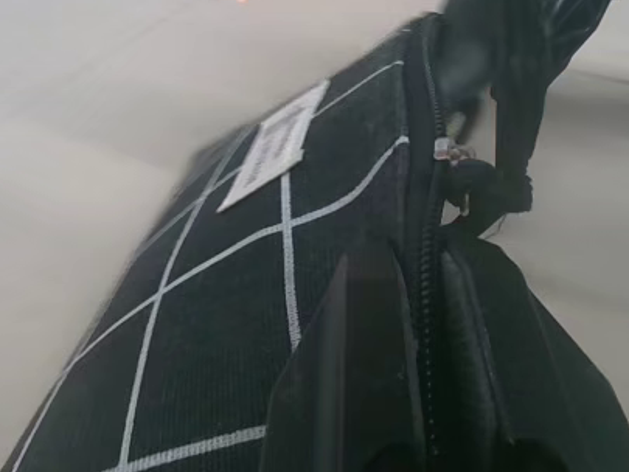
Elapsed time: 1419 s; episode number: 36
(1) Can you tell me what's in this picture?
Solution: A close-up of a dark fabric item, likely a bag, with thin white grid lines and a zipper, against a plain pale background.
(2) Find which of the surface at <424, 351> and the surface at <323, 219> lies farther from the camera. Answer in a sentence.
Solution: Of the surface at <424, 351> and the surface at <323, 219>, the more distant from the viewpoint is the surface at <323, 219>.
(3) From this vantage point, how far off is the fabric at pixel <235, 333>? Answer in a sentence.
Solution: The fabric at pixel <235, 333> sits 13.0 centimeters from the camera.
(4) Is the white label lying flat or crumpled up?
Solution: Lying flat
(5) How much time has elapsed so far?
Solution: The elapsed time is 1419 s.
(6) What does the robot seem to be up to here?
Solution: It seems to be handling a zippered bag, perhaps working its zipper.
